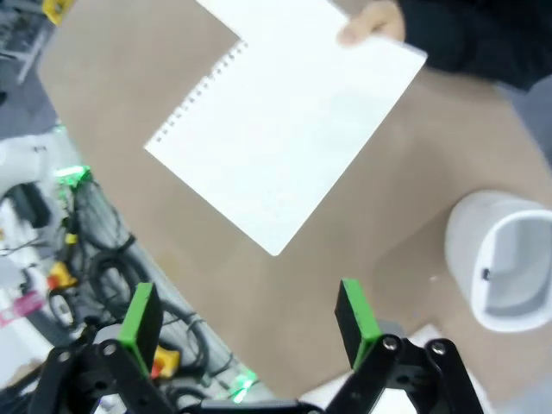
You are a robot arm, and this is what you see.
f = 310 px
Operator: Judging from the image, how far is the paper at (289, 129) from the bin at (500, 263)? I need it in cm.
Robot: roughly 36.1 centimeters
Operator: What's the range from the camera to the bin at (500, 263)? I need it in cm.
Robot: roughly 36.0 centimeters
Operator: Estimate how far the surface at (71, 71) lies from the surface at (53, 393) in the physical scene. I need it in cm.
Robot: roughly 66.6 centimeters
Operator: Between the surface at (187, 275) and the surface at (173, 40), what's the distance? I need it in cm.
Robot: roughly 39.2 centimeters
